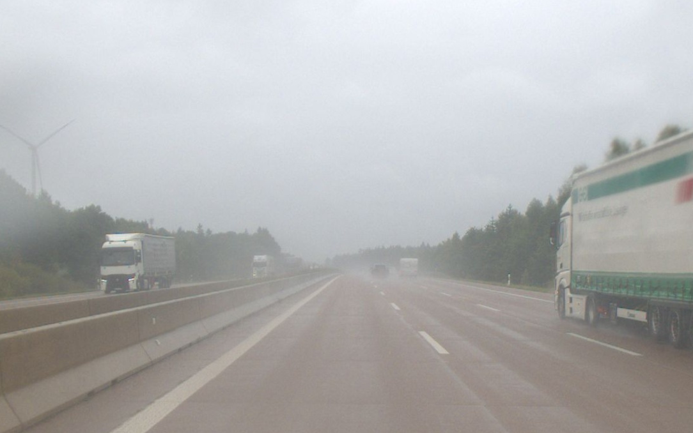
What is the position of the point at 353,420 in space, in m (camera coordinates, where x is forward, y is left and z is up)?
(10.19, -0.08, -1.93)

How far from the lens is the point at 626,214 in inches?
931

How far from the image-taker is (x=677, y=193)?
65.8 ft

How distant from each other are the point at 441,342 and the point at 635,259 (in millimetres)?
5293

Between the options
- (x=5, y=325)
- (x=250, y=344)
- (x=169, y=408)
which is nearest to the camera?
(x=169, y=408)

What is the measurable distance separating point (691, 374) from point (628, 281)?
26.0ft

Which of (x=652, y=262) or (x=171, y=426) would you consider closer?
(x=171, y=426)

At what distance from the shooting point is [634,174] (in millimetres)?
23183

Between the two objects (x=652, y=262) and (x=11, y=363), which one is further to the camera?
(x=652, y=262)

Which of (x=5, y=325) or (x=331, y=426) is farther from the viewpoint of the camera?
(x=5, y=325)

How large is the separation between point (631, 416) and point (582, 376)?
12.4ft

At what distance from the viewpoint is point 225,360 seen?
16396 mm

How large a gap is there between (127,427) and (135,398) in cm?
232

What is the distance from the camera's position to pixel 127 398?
11.9 meters

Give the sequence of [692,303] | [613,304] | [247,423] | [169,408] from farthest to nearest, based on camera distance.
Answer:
[613,304]
[692,303]
[169,408]
[247,423]

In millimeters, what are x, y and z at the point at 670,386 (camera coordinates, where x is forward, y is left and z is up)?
(13617, -4345, -2171)

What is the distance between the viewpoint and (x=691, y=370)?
15.4 meters

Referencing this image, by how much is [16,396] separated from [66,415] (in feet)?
4.54

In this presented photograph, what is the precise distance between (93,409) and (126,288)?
63123 mm

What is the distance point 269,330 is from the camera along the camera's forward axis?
2405 cm

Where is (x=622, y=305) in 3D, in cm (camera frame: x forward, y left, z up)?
(2520, -682, -210)

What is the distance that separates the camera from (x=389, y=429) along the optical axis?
377 inches

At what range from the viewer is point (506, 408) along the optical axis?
1110 cm
